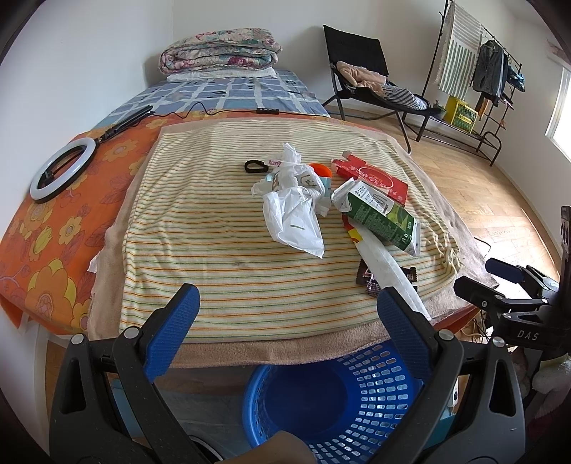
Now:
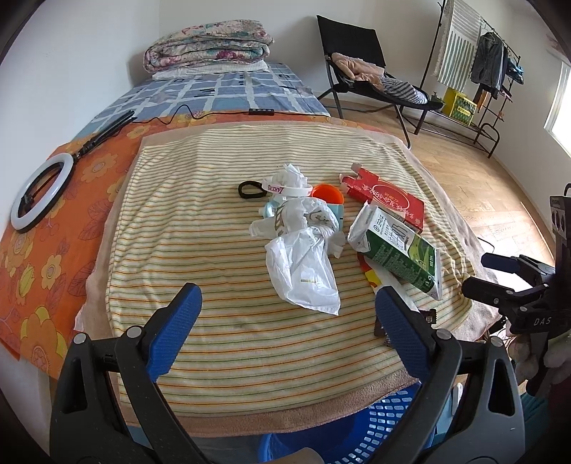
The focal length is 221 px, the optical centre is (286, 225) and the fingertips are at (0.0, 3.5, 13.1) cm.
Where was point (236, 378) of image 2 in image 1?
[229, 308]
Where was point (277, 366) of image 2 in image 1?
[266, 300]
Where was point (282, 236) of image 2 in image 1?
[276, 192]
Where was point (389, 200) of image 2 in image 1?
[374, 179]
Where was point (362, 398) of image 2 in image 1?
[345, 342]
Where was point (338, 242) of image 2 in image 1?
[324, 205]
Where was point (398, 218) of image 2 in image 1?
[380, 192]
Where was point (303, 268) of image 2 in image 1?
[293, 217]
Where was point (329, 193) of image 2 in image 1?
[320, 170]
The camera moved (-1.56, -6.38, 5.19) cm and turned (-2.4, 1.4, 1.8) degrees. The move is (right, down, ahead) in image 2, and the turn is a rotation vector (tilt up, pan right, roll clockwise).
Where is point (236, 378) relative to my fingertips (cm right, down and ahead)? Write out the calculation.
In image 1: (229, 308)
Lens distortion: too large to triangulate
Estimated depth ≈ 16.7 cm
Right of the camera ≈ -4.7 cm
Down from the camera ≈ 14.5 cm
Offset = (right, down, depth) − fingertips = (-4.7, 14.5, 16.7) − (0.0, 3.5, 13.1) = (-4.7, 11.0, 3.6) cm
Between the fingers? no
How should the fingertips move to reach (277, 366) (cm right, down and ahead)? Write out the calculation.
In image 1: (266, 300)
Lens distortion: too large to triangulate
Estimated depth ≈ 18.1 cm
Right of the camera ≈ -0.8 cm
Down from the camera ≈ 13.6 cm
Offset = (right, down, depth) − fingertips = (-0.8, 13.6, 18.1) − (0.0, 3.5, 13.1) = (-0.8, 10.1, 5.0) cm
Between the fingers? no
